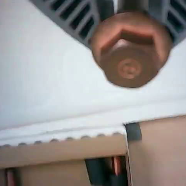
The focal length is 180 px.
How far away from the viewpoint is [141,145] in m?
0.32

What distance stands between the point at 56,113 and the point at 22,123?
0.06 metres

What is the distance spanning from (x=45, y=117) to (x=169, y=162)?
0.765ft

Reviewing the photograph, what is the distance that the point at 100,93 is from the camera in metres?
0.33

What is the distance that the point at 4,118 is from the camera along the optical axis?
31.2cm

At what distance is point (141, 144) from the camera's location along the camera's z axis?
0.32 meters

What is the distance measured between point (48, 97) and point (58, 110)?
3.1 cm

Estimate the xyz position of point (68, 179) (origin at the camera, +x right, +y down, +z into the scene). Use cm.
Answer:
(-4.3, 14.9, 30.5)

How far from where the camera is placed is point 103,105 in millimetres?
325

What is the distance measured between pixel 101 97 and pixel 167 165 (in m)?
0.16

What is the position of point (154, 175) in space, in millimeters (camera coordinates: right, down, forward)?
(105, 141, 312)

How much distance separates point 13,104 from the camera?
12.53 inches

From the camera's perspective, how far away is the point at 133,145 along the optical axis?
31.7 cm

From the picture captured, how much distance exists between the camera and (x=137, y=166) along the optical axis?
1.023 feet
